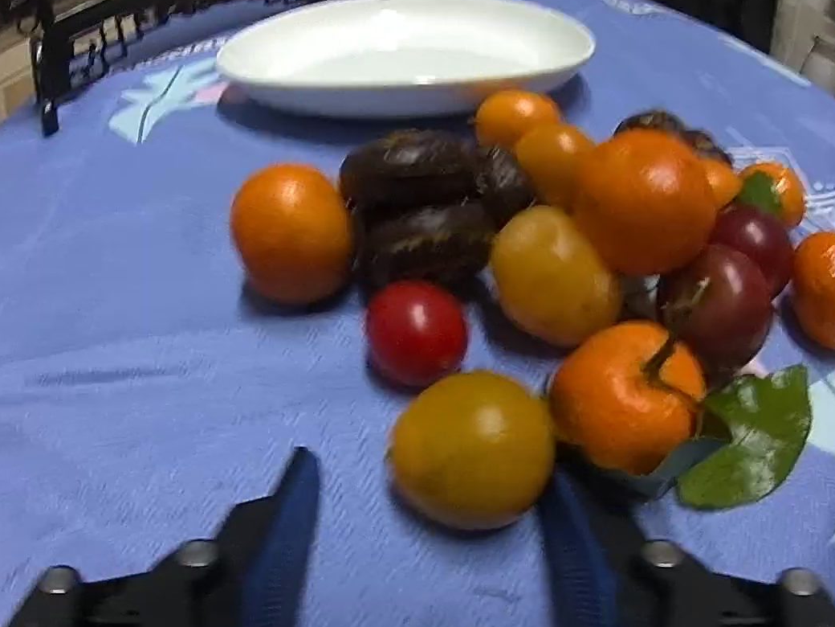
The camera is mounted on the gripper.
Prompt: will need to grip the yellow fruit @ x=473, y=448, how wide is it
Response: 3.5 cm.

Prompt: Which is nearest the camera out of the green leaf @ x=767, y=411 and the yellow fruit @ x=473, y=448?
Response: The yellow fruit.

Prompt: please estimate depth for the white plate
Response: 32.5 cm.

